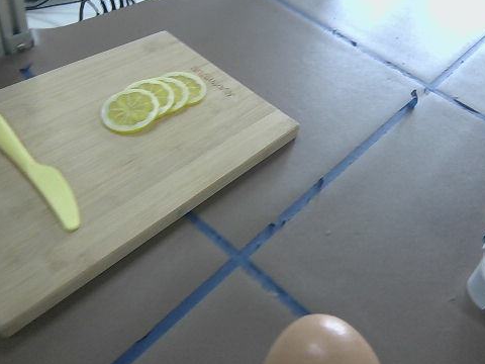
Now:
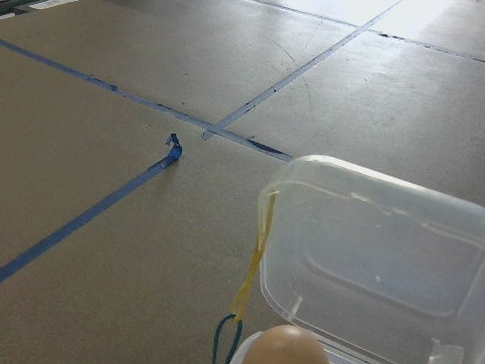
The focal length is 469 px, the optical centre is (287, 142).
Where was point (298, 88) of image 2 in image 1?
[478, 62]
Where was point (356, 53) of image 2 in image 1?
out of view
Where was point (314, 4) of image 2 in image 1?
out of view
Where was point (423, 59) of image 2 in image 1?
out of view
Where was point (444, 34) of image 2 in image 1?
out of view
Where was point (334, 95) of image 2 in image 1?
out of view
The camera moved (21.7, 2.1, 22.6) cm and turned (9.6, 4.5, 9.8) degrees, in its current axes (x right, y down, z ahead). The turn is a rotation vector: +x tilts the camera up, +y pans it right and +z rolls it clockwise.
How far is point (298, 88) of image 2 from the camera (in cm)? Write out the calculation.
Match in image 1: (478, 62)
Lens distortion: small
With the camera's turn undone = (478, 62) rotated by (-9.6, -4.5, -9.8) degrees = (424, 115)
Shift in x = 424 - 298 = 126 px
Pixels from centre = 424 - 287 = 137 px
Depth = (focal length · move right - pixels from centre · move ahead) / shift = (469 · 21.7 - 137 · 22.6) / 126 = (10177.3 - 3096.2) / 126 = 7081.1 / 126 = 56.2 cm
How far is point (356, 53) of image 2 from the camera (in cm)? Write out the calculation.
Match in image 1: out of view, so can't triangulate
Depth ≈ 68.4 cm
